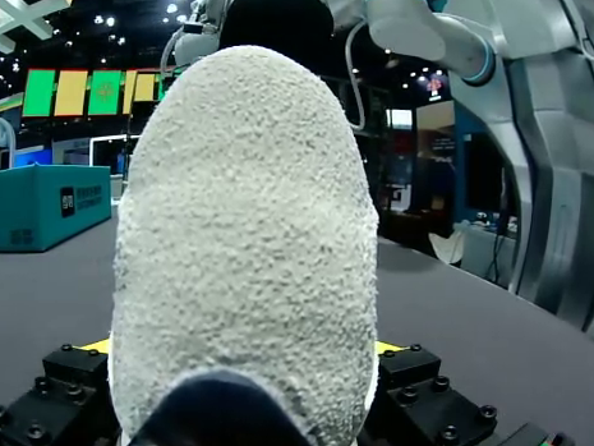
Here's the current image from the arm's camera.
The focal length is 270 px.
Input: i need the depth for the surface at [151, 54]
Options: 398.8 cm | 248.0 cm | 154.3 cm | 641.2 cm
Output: 398.8 cm
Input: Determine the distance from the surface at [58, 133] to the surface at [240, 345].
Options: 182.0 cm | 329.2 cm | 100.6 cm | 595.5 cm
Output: 595.5 cm
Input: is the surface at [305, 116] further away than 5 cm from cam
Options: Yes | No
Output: Yes
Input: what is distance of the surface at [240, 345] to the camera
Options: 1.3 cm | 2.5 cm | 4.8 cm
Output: 4.8 cm
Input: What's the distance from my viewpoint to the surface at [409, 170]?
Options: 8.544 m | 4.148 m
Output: 4.148 m
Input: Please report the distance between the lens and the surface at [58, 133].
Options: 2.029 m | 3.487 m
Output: 3.487 m
